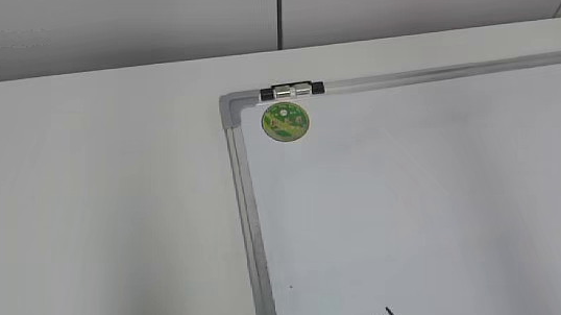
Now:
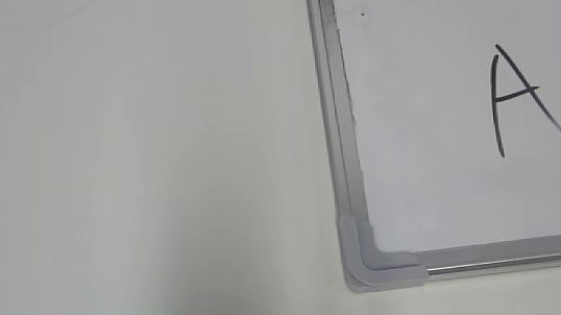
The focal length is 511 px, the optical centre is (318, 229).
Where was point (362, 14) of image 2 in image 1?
[289, 283]
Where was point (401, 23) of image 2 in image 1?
[318, 290]
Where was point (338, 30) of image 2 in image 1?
[272, 298]
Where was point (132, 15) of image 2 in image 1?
[113, 289]
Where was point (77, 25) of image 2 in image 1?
[68, 301]
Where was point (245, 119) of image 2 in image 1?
out of view
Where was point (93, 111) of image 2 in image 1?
out of view
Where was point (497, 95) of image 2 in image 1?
out of view
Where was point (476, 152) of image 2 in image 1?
out of view
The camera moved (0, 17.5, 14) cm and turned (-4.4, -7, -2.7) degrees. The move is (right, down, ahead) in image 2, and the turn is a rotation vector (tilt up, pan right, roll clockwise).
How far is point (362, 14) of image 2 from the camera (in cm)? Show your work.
In image 1: (289, 283)
Lens distortion: small
With the camera's turn undone = (289, 283) rotated by (4.4, 7, 2.7) degrees = (350, 244)
Disparity in y = 244 − 14 = 230 px
Pixels from centre = 244 − 229 = 15 px
Depth = (focal length × move down − pixels from centre × move ahead) ÷ disparity = (511 × 17.5 − 15 × 14) ÷ 230 = (8942.5 − 210) ÷ 230 = 8732.5 ÷ 230 = 38.0 cm
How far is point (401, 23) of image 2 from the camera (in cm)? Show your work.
In image 1: (318, 290)
Lens distortion: small
With the camera's turn undone = (318, 290) rotated by (4.4, 7, 2.7) degrees = (379, 252)
Disparity in y = 252 − 23 = 229 px
Pixels from centre = 252 − 229 = 23 px
Depth = (focal length × move down − pixels from centre × move ahead) ÷ disparity = (511 × 17.5 − 23 × 14) ÷ 229 = (8942.5 − 322) ÷ 229 = 8620.5 ÷ 229 = 37.6 cm
